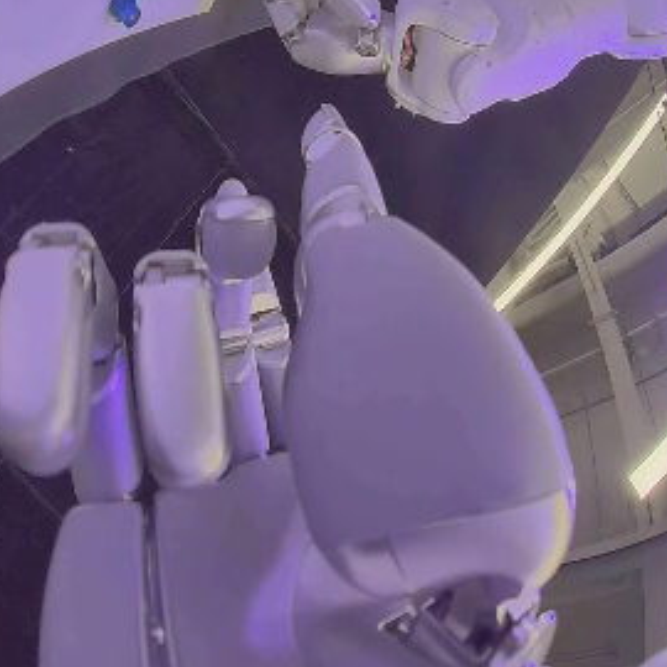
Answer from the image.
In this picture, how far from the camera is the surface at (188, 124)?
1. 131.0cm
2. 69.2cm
2.
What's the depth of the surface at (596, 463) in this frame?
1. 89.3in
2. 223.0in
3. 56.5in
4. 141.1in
1.
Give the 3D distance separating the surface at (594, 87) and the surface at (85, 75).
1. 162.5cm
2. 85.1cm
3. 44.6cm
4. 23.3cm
1.
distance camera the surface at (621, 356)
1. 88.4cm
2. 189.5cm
2.
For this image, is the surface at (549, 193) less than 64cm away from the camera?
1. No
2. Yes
1.
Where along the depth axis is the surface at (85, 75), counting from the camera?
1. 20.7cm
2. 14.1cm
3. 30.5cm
1.
